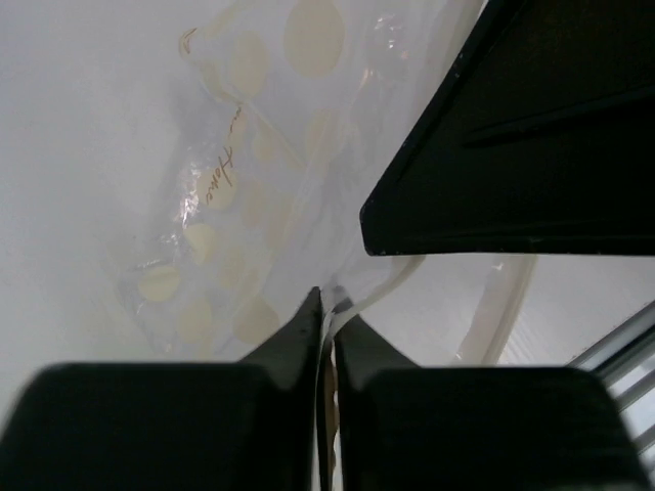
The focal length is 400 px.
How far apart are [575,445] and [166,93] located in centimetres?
36.4

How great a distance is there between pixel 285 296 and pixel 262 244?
0.142 feet

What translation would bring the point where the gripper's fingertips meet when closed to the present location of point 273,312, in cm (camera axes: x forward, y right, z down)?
(15.6, -3.7, 3.6)

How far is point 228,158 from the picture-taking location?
31.5 centimetres

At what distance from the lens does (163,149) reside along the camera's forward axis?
12.67 inches

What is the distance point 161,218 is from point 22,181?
4.63 inches

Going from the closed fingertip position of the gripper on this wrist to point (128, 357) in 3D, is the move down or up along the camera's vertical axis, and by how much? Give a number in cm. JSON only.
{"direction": "down", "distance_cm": 6.9}

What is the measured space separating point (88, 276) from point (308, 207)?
17.7 centimetres

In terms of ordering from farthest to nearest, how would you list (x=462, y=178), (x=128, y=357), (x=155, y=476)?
(x=128, y=357), (x=462, y=178), (x=155, y=476)

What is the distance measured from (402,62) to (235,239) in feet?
0.661

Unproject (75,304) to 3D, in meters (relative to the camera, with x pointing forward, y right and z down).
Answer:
(0.300, -0.189, 0.048)

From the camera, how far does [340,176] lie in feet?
1.063

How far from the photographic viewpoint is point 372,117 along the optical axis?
1.090 feet

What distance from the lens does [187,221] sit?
309 mm

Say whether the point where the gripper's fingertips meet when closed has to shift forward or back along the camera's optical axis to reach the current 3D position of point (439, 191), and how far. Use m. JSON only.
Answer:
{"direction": "back", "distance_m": 0.065}

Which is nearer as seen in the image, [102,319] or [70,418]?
[70,418]

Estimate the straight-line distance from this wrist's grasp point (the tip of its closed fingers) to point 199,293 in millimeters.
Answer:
183

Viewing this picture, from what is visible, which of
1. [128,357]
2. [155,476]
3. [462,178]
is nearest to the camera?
[155,476]

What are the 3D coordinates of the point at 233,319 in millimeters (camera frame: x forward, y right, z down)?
(303, -70, 59)

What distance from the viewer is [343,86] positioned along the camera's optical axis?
0.331m

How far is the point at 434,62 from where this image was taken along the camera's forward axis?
332 millimetres

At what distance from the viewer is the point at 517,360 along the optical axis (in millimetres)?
296

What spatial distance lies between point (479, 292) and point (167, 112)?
0.290 meters

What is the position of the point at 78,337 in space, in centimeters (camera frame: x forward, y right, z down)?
(29.6, -18.5, 7.2)

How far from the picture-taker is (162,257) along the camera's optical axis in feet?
1.004

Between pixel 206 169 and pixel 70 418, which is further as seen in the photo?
pixel 206 169

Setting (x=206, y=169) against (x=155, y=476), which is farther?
(x=206, y=169)
